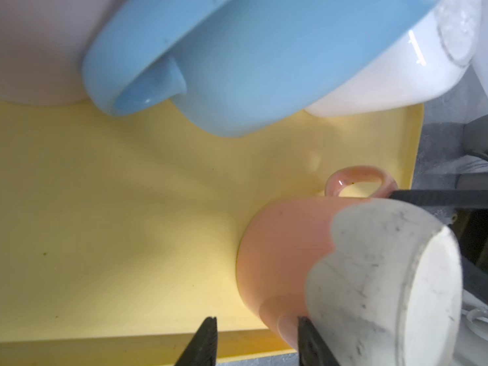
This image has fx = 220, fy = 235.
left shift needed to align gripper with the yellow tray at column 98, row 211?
Yes
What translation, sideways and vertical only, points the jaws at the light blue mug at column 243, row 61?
Translate 0.1 in left and 3.7 in up.
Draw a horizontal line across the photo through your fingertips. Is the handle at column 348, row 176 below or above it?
In the photo, the handle at column 348, row 176 is above the fingertips.
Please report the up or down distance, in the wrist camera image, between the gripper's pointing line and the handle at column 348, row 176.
The handle at column 348, row 176 is 1.1 in up.
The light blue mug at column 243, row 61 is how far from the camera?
2.9 in or so.
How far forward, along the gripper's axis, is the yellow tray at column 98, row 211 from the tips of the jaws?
Still 1.2 in.
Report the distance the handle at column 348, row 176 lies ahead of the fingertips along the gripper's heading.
Close to 3.8 in.
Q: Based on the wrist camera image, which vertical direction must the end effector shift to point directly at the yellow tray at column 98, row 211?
In the picture, up.
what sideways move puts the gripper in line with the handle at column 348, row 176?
That's 2.8 in right.
